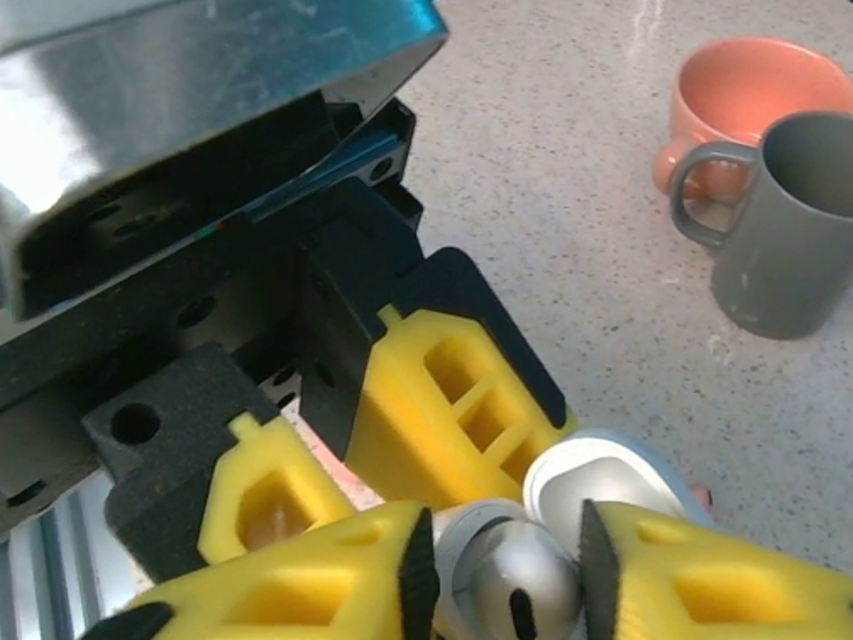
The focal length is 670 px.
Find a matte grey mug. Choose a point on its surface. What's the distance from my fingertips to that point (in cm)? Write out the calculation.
Where the fingertips would meet: at (506, 534), depth ≈ 9.3 cm
Matte grey mug: at (835, 180), depth ≈ 36.9 cm
Ahead = object depth − fingertip depth = 36.9 − 9.3 = 27.6 cm
Right of the fingertips ≈ 18.8 cm
Down from the fingertips ≈ -9.5 cm
Total distance = √(ahead² + right² + down²) = √(27.6² + 18.8² + (-9.5)²) = 34.7 cm
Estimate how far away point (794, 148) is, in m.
0.36
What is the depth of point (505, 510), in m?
0.10
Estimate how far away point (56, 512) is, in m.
0.35
